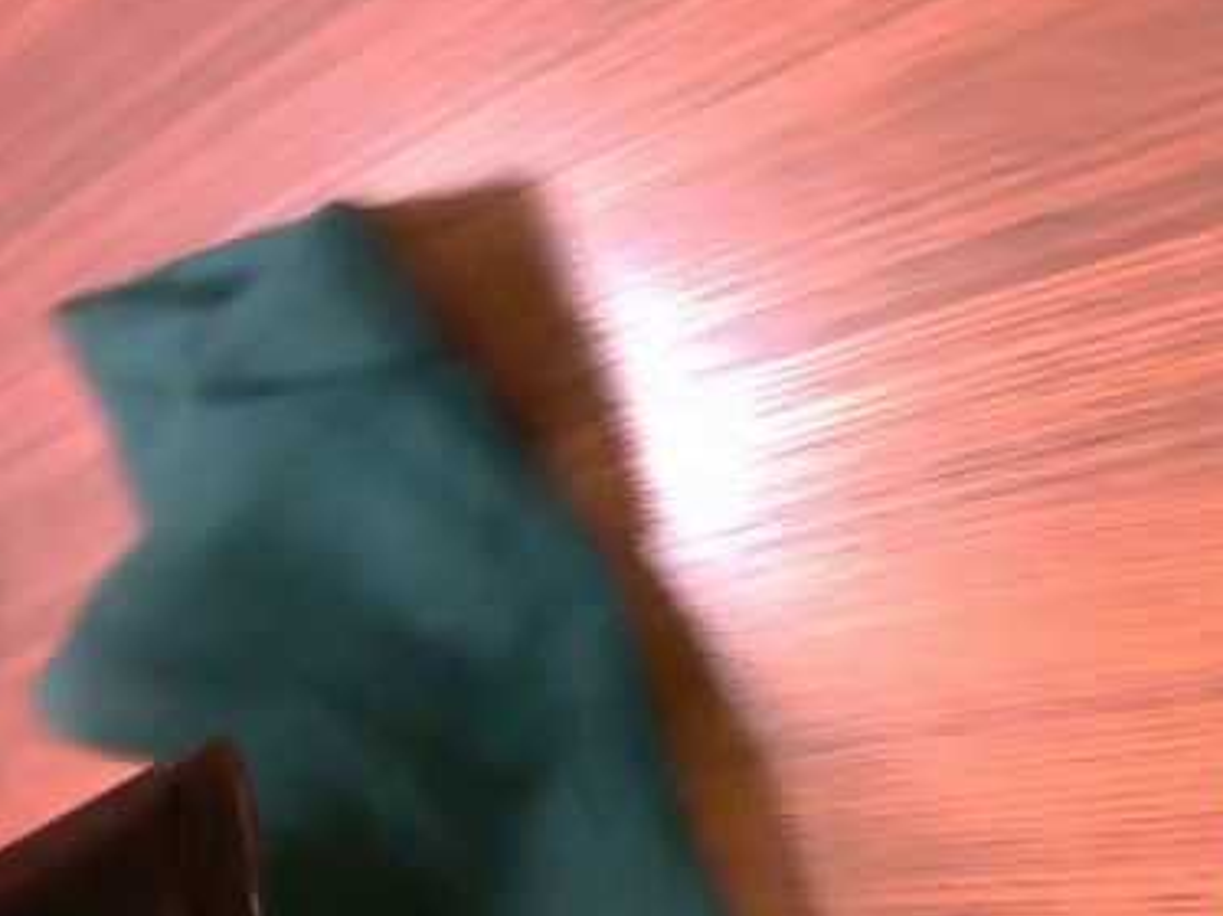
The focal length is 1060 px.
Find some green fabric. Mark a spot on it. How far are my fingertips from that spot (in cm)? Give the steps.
Where the fingertips would meet: at (769, 795), depth ≈ 9.5 cm
Green fabric: at (358, 610), depth ≈ 30.1 cm
Forward = object depth - fingertip depth = 30.1 - 9.5 = 20.6 cm
Right of the fingertips ≈ -11.7 cm
Down from the fingertips ≈ 2.3 cm
Distance = sqrt(forward^2 + right^2 + down^2) = sqrt(20.6^2 + (-11.7)^2 + 2.3^2) = 23.8 cm
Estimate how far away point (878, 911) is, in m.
0.275
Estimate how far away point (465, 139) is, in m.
0.292
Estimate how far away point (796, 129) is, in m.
0.253
